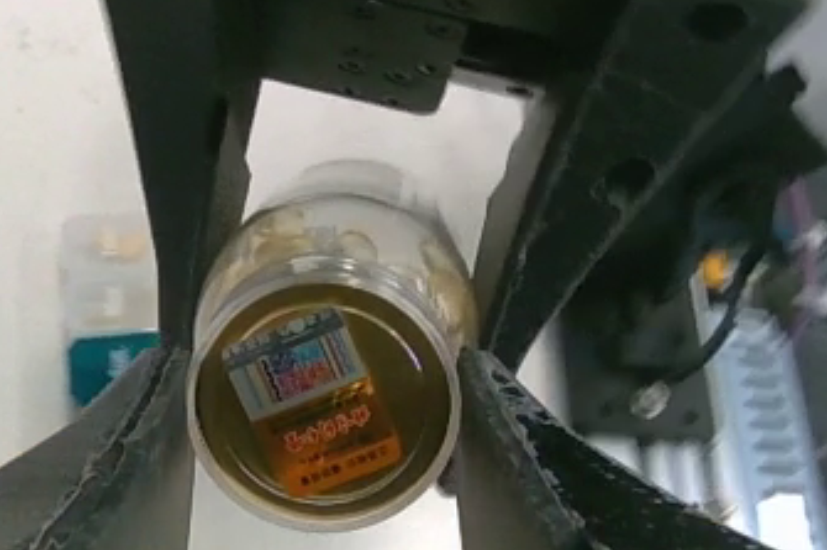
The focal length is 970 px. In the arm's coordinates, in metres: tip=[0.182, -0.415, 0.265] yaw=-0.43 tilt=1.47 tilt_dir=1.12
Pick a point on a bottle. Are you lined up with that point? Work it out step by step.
Bottle: pixel (336, 311)
Going straight down, the gripper lands at: (329, 375)
Offset right in the picture ≈ -0.003 m
Offset up in the picture ≈ 0.001 m
Picture right, in the arm's axes = (cos(yaw), sin(yaw)) = (cos(-0.43), sin(-0.43)) = (0.909, -0.417)
Picture up, in the arm's axes = (-sin(yaw), cos(yaw)) = (0.417, 0.909)
Move = offset right × picture right + offset up × picture up = -0.003 × (0.909, -0.417) + 0.001 × (0.417, 0.909) = (-0.002, 0.002) m
Goal = tip + move = (0.182, -0.415) + (-0.002, 0.002) = (0.180, -0.413) m
Length of the move = √((-0.002)² + 0.002²) = 0.003 m
Lined up (within 0.02 m)? 0.003 < 0.02, so yes
